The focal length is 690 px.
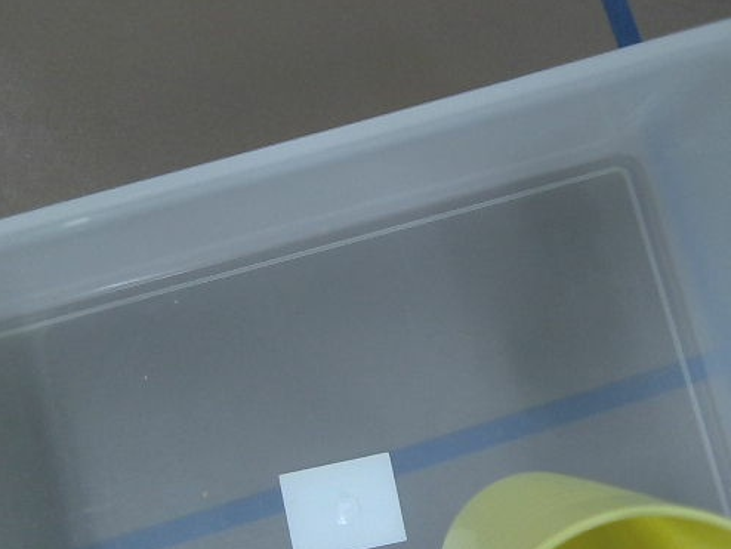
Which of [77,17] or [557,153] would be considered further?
[77,17]

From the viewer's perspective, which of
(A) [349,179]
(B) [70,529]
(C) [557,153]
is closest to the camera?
(A) [349,179]

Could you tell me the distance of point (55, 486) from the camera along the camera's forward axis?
0.282 metres

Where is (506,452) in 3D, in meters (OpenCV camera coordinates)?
(0.055, 0.070, 0.268)

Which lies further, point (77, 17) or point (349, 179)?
point (77, 17)

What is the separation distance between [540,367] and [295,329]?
0.099m

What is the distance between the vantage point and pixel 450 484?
269 mm

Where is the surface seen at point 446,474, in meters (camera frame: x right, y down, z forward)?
(0.032, 0.078, 0.269)

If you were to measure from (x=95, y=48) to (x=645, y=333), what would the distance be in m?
0.253

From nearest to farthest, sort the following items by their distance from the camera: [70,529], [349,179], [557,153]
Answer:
1. [349,179]
2. [557,153]
3. [70,529]

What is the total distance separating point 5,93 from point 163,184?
0.154 m

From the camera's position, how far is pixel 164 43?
0.950 feet

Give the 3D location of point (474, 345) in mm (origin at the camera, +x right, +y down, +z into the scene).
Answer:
(43, 28, 271)

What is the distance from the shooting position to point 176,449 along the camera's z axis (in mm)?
278

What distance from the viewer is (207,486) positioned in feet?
0.907

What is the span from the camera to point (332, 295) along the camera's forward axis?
0.909ft

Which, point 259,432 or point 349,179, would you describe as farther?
point 259,432

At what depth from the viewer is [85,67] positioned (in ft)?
0.957

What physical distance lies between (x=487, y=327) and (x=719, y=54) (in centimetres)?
13.0

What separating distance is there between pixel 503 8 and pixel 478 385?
0.154 meters

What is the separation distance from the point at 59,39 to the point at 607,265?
0.244m

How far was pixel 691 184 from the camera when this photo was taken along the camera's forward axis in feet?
0.824

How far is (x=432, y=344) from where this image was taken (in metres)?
0.273
